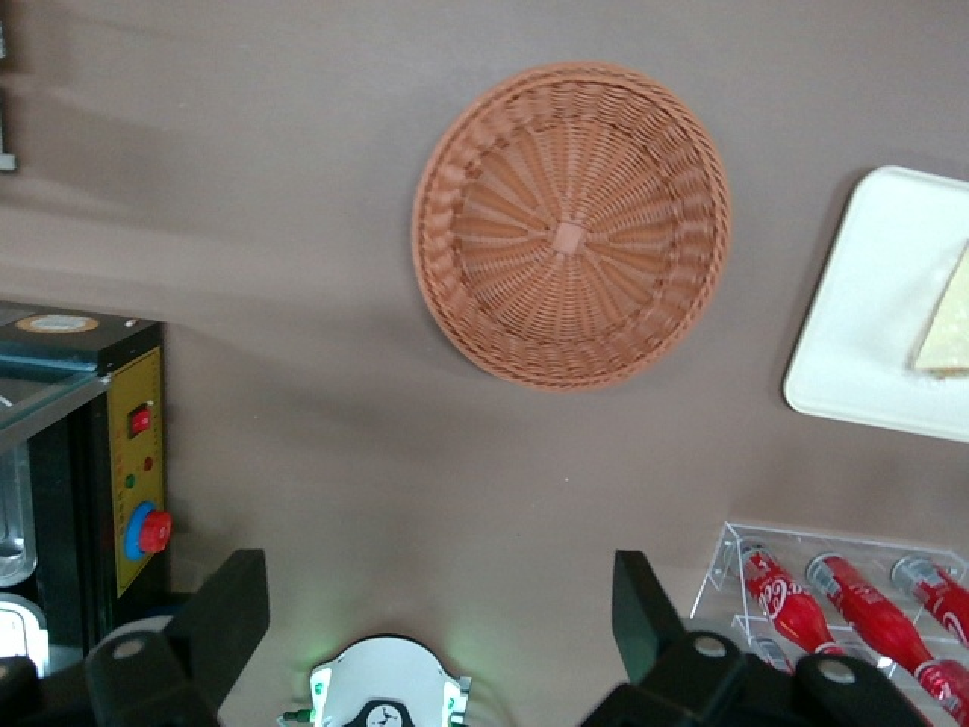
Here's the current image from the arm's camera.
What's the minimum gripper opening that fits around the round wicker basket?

approx. 11.4 inches

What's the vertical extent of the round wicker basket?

approx. 2.2 inches

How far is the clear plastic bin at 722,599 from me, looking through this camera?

approx. 28.6 inches

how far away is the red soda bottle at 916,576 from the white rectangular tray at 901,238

approx. 15.5 inches

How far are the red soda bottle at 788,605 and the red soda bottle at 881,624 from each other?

approx. 4.0 inches

